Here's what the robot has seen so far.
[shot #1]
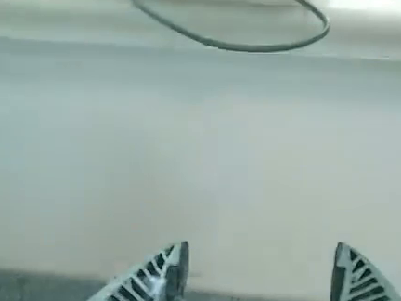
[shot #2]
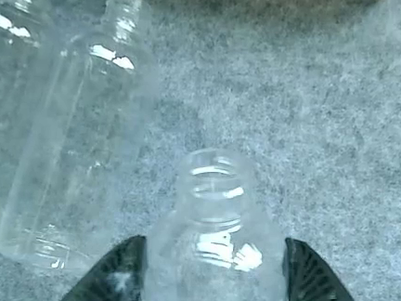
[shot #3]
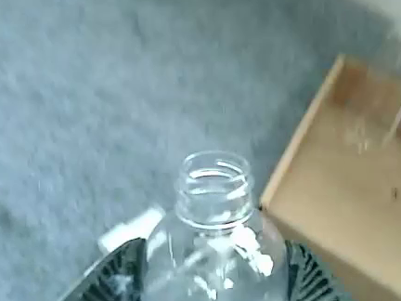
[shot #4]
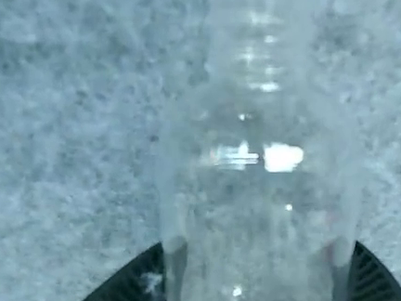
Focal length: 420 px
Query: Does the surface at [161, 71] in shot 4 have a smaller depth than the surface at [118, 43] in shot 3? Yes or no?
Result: Yes.
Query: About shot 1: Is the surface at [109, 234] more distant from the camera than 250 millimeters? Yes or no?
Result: Yes.
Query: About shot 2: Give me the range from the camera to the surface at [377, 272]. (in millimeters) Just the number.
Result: 190
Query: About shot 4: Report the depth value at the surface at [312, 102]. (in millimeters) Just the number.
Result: 96
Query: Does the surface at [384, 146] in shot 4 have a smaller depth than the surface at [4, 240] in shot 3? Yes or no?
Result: Yes.
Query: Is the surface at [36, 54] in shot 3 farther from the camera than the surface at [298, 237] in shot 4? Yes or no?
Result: Yes.
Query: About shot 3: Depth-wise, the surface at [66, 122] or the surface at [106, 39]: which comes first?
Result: surface at [66, 122]
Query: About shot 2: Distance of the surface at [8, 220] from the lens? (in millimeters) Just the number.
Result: 193
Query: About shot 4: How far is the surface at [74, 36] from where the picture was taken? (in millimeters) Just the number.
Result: 101
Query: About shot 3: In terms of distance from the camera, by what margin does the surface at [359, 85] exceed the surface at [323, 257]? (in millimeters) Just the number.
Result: 85
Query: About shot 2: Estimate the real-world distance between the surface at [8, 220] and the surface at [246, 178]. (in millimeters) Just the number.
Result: 109
